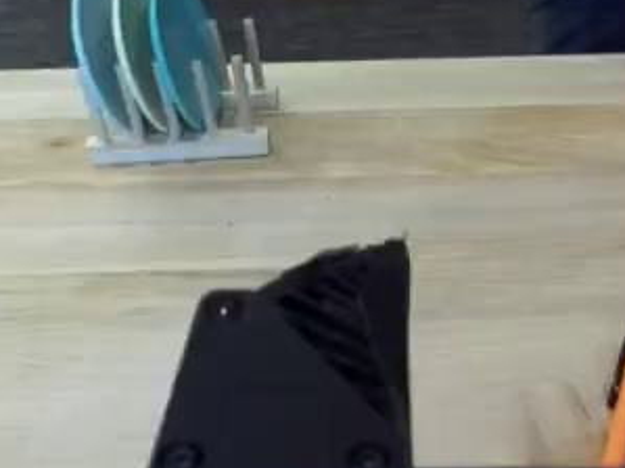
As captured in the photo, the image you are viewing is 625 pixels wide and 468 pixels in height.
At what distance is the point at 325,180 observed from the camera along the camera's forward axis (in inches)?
20.25

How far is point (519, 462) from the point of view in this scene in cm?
33.2

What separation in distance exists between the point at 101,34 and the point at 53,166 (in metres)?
0.108

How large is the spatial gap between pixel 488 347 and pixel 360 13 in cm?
268.4

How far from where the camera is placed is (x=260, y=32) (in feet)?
9.305

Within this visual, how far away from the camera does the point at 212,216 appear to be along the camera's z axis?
0.497 metres

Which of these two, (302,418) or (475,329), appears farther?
(475,329)

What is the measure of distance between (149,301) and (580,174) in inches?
11.18

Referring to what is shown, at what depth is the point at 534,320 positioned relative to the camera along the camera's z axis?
39.5cm

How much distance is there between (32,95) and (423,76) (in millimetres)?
318

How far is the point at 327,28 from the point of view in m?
2.826

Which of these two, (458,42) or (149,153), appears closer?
(149,153)

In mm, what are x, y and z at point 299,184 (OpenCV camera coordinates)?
(-7, -33, 515)

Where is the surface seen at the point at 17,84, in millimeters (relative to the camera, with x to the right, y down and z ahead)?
(-242, -125, 665)

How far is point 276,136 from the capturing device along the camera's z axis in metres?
0.566

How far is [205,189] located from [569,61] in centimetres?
32.5

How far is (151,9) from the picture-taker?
492 mm

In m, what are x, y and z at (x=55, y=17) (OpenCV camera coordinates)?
(-0.984, -0.841, 3.074)

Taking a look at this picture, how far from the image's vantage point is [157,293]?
0.445 meters

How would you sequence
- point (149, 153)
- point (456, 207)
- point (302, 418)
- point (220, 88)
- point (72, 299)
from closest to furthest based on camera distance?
point (302, 418), point (72, 299), point (456, 207), point (149, 153), point (220, 88)

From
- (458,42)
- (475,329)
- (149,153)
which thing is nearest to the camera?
(475,329)

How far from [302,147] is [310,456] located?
454 millimetres

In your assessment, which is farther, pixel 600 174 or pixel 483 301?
pixel 600 174
